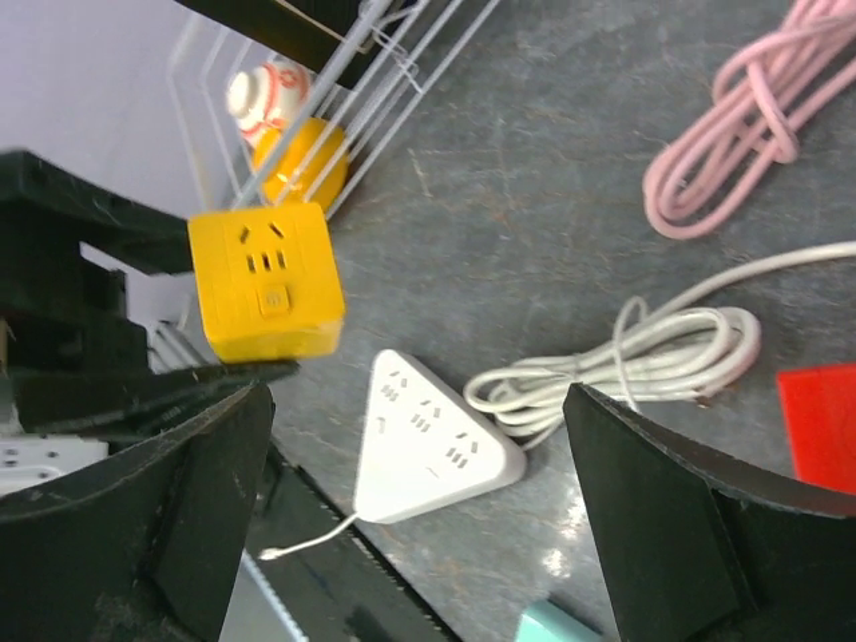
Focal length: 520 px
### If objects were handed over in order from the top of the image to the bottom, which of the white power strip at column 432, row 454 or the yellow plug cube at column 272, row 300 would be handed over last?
the white power strip

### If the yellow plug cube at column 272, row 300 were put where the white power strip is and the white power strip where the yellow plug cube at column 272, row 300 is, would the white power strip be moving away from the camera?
no

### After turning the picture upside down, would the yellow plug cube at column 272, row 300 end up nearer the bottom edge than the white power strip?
yes

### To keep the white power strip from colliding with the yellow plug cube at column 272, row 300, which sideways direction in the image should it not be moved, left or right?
left

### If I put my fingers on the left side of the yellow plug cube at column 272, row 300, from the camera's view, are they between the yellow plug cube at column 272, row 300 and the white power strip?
no

